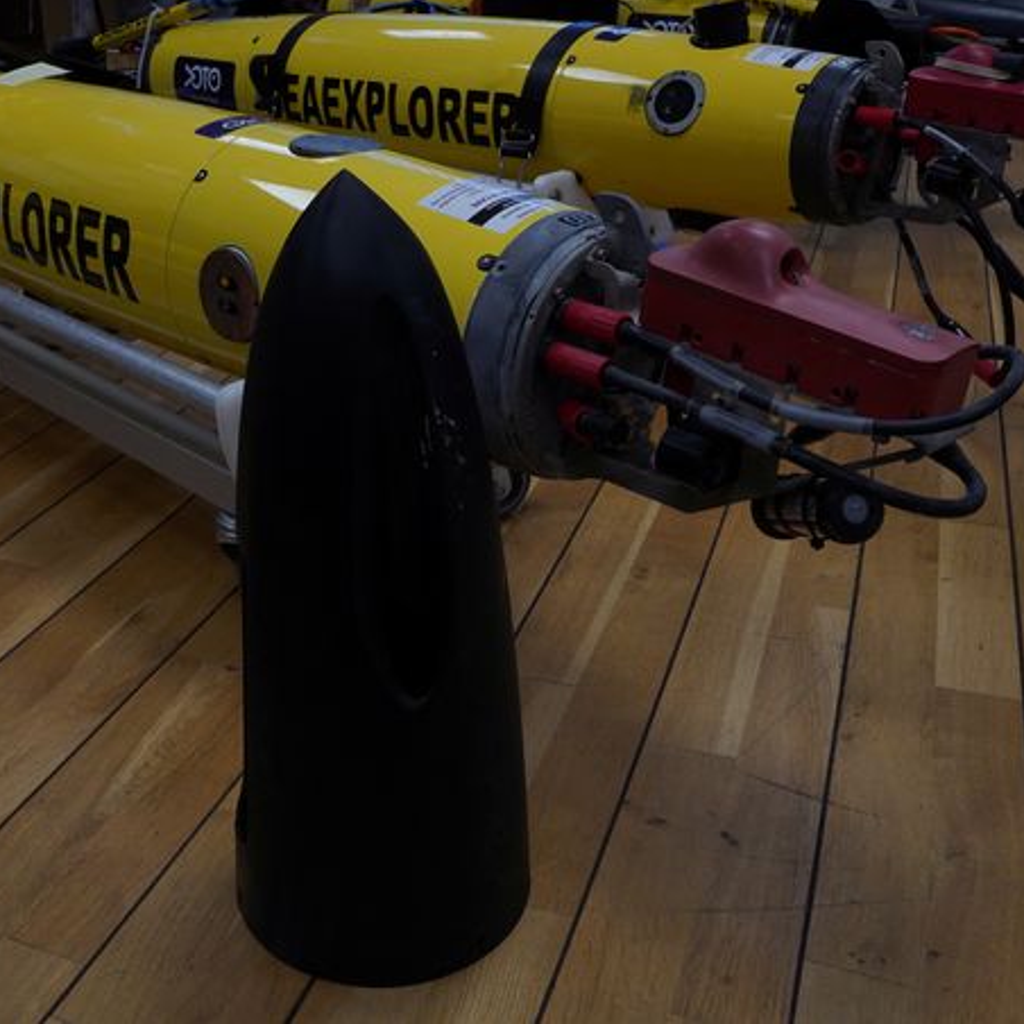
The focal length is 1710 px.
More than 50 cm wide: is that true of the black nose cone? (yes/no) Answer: no
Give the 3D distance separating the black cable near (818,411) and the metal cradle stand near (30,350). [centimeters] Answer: Going straight from the black cable near (818,411) to the metal cradle stand near (30,350) covers 123 cm.
